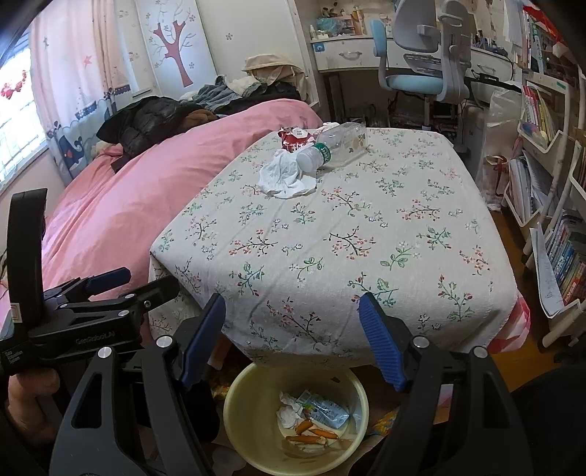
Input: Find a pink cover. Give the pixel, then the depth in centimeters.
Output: (145, 177), 47.5 cm
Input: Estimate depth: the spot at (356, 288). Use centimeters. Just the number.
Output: 19.6
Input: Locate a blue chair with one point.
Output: (416, 84)
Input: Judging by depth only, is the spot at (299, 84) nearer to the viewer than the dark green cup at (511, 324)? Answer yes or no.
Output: Not in this picture
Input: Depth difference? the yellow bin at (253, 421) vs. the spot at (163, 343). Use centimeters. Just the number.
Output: 26.5
